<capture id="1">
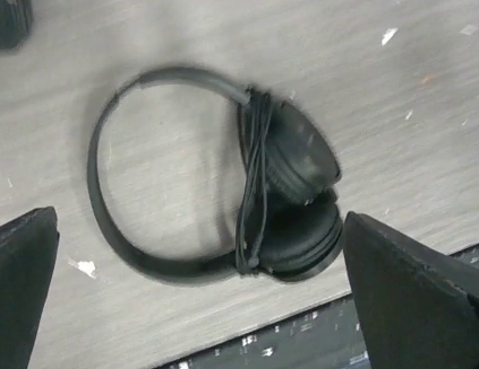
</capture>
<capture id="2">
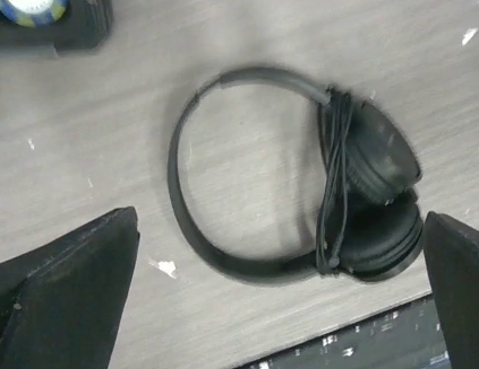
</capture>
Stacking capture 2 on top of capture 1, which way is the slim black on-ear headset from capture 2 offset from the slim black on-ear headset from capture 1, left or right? right
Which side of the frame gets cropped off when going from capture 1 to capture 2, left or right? right
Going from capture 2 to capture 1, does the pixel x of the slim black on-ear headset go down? yes
